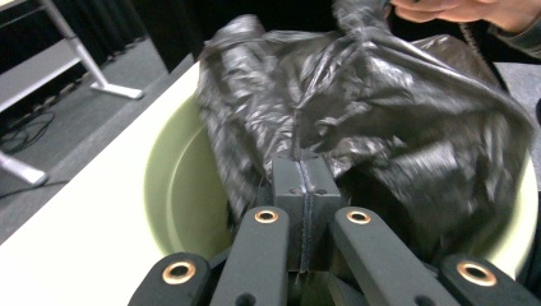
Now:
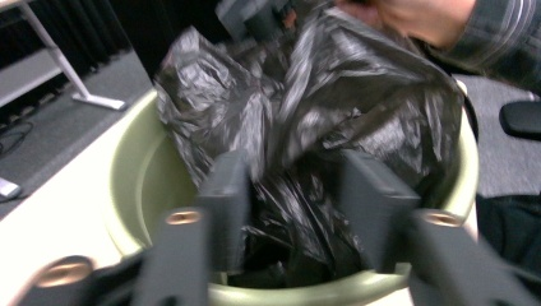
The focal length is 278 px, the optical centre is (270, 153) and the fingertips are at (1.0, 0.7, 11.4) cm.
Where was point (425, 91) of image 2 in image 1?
[486, 116]
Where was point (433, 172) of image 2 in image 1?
[482, 211]
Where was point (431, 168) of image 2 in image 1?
[482, 206]
